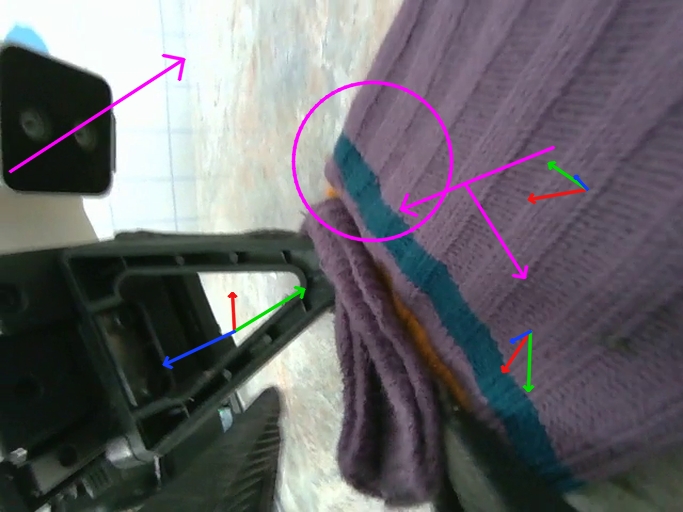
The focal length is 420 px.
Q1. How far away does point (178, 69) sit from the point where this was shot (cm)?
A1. Looks like 59.7 centimetres.

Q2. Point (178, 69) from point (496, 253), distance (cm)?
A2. roughly 64.6 centimetres

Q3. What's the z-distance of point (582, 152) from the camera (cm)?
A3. Approximately 6.1 centimetres.

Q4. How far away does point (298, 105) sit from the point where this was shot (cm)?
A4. Somewhere near 17.4 centimetres.

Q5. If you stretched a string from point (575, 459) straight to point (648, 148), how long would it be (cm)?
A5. approx 4.6 centimetres

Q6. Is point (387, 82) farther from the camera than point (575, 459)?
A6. Yep

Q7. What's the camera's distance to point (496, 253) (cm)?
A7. Looks like 7.3 centimetres.

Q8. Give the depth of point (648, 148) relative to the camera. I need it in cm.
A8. 5.4 centimetres, roughly.

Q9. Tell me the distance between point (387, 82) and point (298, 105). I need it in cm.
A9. 8.8 centimetres

